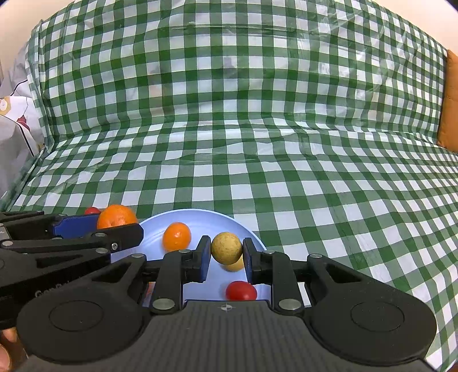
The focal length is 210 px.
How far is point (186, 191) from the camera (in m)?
0.350
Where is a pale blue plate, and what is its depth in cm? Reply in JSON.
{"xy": [200, 220], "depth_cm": 29.0}
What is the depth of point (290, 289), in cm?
6.6
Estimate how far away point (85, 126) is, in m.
0.484
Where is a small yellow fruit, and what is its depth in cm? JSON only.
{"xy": [227, 247], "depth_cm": 13.5}
